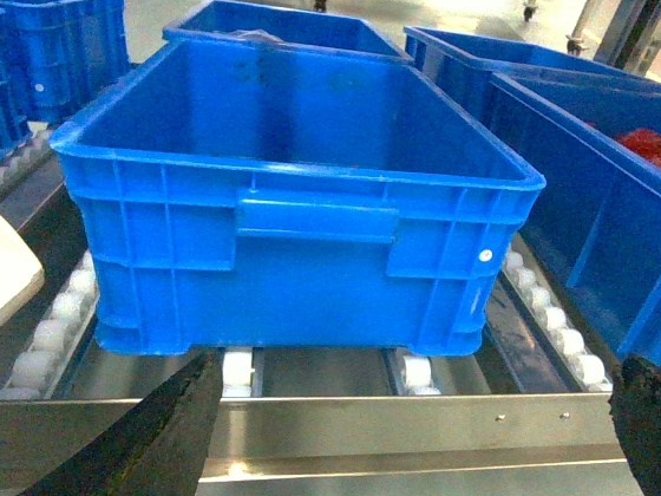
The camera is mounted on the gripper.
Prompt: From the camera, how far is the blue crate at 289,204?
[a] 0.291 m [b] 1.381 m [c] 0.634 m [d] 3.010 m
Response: [a] 0.291 m

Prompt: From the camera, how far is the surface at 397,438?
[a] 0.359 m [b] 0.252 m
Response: [a] 0.359 m

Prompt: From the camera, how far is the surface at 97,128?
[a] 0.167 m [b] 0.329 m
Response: [b] 0.329 m

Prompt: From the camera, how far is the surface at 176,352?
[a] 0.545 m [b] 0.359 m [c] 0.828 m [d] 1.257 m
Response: [b] 0.359 m

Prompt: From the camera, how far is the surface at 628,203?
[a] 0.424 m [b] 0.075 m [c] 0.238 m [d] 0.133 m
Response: [a] 0.424 m

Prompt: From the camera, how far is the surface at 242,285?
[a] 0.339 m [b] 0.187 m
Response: [a] 0.339 m

